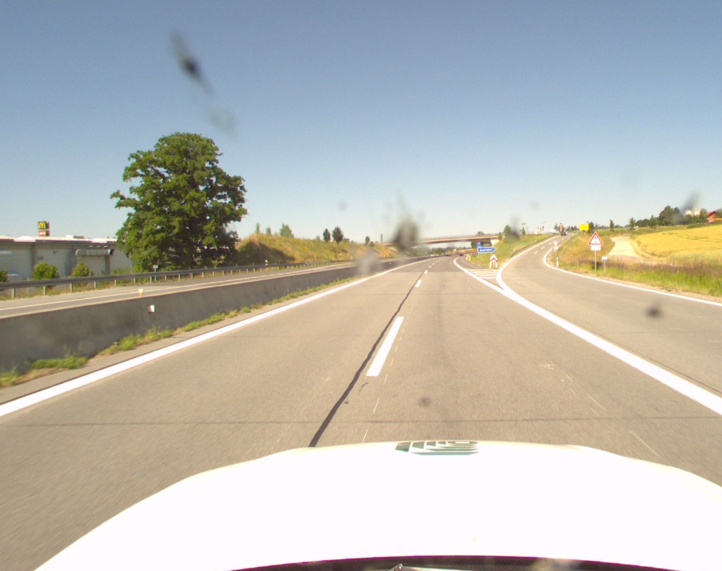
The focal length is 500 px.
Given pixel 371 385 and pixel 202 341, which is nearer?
pixel 371 385

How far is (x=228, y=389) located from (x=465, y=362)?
3.09 m

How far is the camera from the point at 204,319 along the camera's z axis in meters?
12.6

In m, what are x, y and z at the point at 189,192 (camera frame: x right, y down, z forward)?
(-20.92, -11.61, 65.53)

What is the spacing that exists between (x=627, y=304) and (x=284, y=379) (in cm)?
1121

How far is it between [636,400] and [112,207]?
213 ft

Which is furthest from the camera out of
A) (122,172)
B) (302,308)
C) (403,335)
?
(122,172)

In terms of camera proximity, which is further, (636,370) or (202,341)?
(202,341)

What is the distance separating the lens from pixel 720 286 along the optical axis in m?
17.8

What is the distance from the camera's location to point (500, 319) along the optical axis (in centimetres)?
1126

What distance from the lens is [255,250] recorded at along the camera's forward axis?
81847 millimetres

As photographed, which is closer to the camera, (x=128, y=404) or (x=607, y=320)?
(x=128, y=404)

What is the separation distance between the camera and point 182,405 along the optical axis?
18.4ft

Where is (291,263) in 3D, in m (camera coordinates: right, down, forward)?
(-8.93, -3.02, 70.01)

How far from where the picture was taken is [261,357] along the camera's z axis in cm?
787

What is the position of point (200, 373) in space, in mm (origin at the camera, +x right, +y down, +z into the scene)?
(-2007, 1104, 6924)

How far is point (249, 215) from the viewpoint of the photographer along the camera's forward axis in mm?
66227

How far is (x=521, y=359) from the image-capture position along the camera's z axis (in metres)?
6.99

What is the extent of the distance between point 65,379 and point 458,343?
18.3 feet

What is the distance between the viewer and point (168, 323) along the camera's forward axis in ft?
36.5

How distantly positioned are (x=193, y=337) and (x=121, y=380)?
327cm

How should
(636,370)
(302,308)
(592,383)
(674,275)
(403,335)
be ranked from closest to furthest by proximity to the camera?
(592,383) → (636,370) → (403,335) → (302,308) → (674,275)

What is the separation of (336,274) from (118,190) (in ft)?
148
